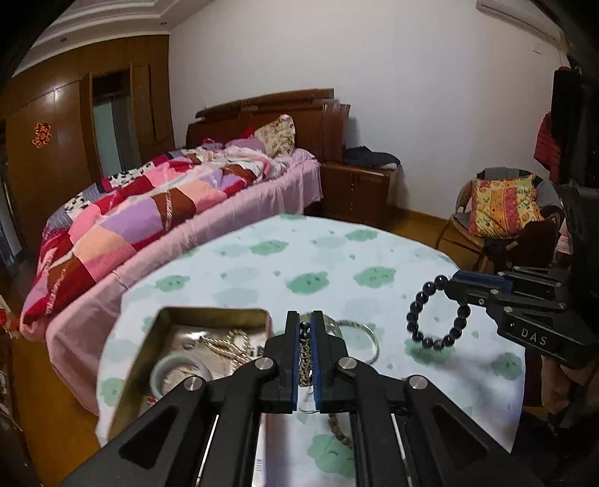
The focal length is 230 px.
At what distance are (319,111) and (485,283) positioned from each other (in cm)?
181.9

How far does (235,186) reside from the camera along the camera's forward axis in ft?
3.784

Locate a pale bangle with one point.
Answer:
[180, 369]

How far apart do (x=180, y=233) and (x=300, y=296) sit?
0.726 m

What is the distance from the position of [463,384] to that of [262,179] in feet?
4.403

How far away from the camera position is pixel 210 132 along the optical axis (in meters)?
2.139

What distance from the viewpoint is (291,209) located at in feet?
4.683

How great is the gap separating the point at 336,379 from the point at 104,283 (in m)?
0.848

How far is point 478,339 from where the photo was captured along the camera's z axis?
226 mm

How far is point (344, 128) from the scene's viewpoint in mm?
1553

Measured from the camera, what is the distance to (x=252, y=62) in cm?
169.3

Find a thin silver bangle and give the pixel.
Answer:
(359, 330)

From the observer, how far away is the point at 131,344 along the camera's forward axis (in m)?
0.240

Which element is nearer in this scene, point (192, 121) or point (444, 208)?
point (444, 208)

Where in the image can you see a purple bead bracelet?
(436, 315)

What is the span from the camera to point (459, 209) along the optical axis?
108.3cm

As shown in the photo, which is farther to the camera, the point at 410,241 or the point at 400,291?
the point at 410,241

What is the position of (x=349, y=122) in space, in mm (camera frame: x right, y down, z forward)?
(394, -1136, 1665)

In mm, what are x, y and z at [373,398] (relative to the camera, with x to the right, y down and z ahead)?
(22, 43, 60)

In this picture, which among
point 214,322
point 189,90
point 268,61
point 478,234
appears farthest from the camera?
point 189,90
